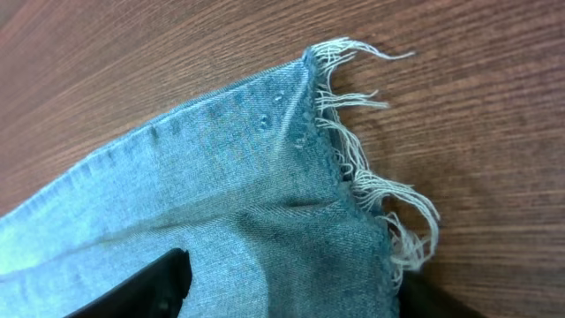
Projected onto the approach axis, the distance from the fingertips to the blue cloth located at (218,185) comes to 4 cm.
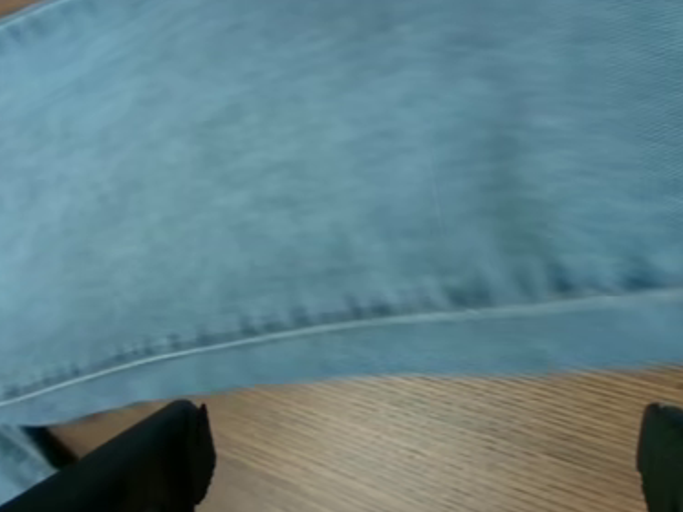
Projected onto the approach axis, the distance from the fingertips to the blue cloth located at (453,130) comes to 11 cm.
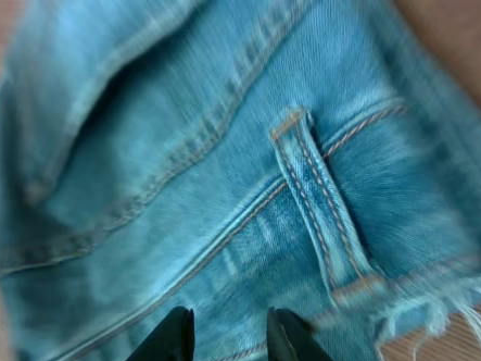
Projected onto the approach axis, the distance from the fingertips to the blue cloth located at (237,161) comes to 9 cm.
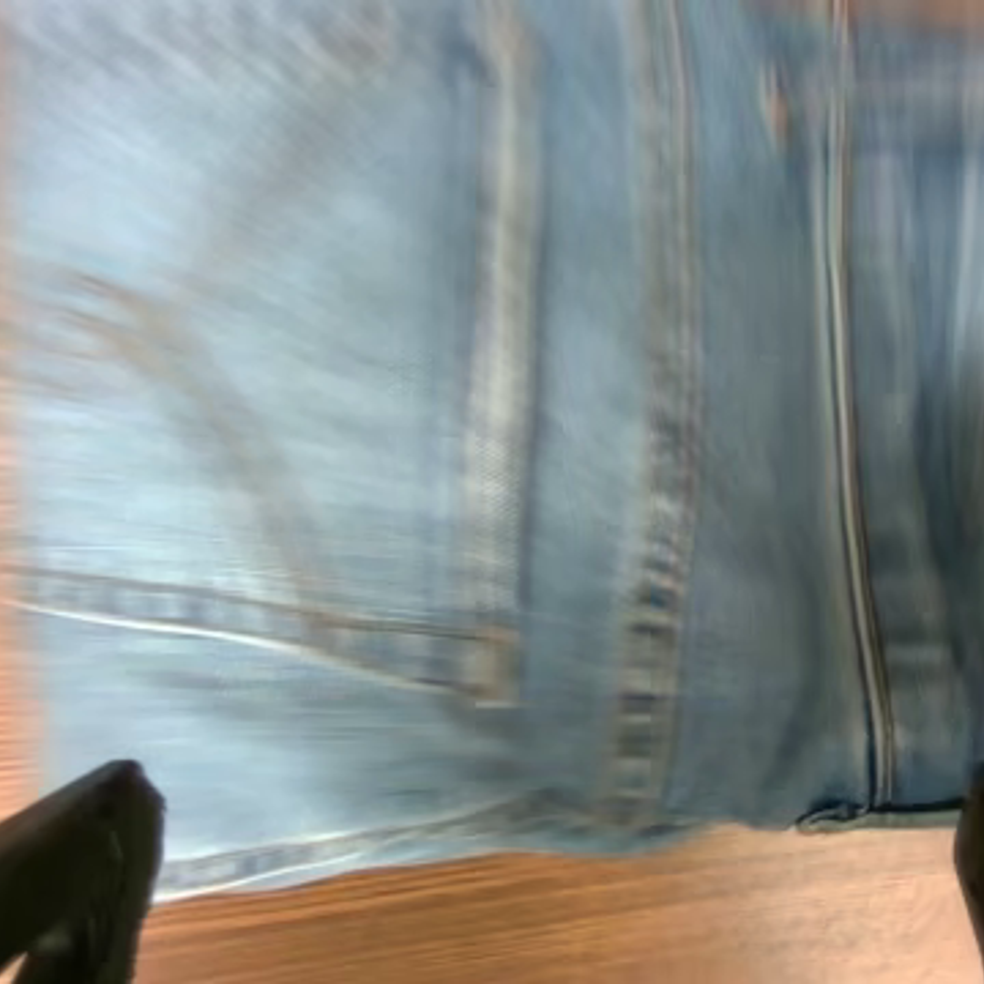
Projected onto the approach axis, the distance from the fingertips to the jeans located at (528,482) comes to 16 cm.
